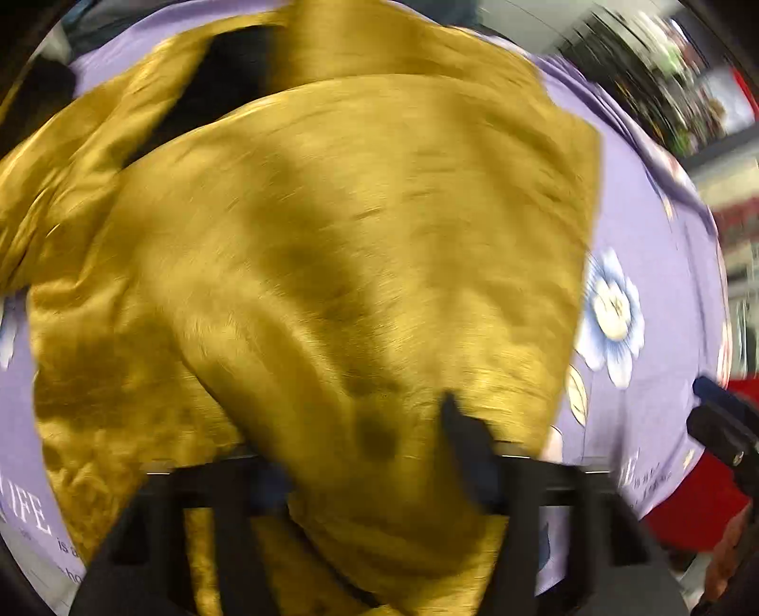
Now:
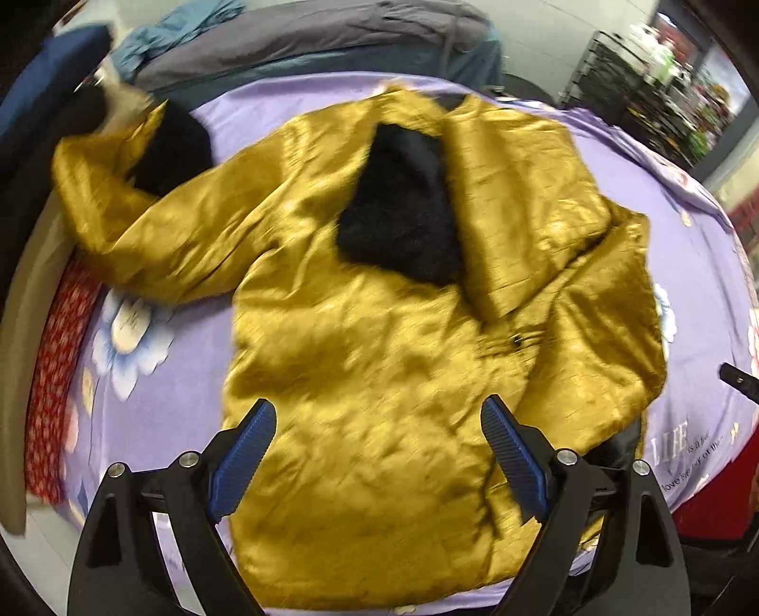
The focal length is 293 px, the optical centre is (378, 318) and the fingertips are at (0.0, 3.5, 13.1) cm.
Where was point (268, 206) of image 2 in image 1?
[74, 160]
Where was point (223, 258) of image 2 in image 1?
[28, 239]
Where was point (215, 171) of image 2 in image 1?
[46, 125]
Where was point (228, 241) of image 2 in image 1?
[35, 215]
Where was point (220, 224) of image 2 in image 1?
[30, 195]
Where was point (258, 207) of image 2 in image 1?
[67, 163]
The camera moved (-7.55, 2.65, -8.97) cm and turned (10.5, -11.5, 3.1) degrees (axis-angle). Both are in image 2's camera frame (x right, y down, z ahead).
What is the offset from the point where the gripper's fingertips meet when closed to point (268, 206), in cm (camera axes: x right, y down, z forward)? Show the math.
Match in image 1: (74, 160)
Lens distortion: too large to triangulate
Estimated depth ≈ 22.2 cm
Right of the camera ≈ -9.3 cm
Down from the camera ≈ -9.4 cm
From the fingertips = (right, down, depth) - fingertips = (-9.3, -9.4, 22.2) - (0.0, 3.5, 13.1) = (-9.3, -12.9, 9.1) cm
Between the fingers? no
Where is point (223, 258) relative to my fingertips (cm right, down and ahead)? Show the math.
Match in image 1: (28, 239)
Lens distortion: too large to triangulate
Estimated depth ≈ 20.4 cm
Right of the camera ≈ -12.2 cm
Down from the camera ≈ -4.7 cm
From the fingertips = (right, down, depth) - fingertips = (-12.2, -4.7, 20.4) - (0.0, 3.5, 13.1) = (-12.2, -8.2, 7.3) cm
Between the fingers? no
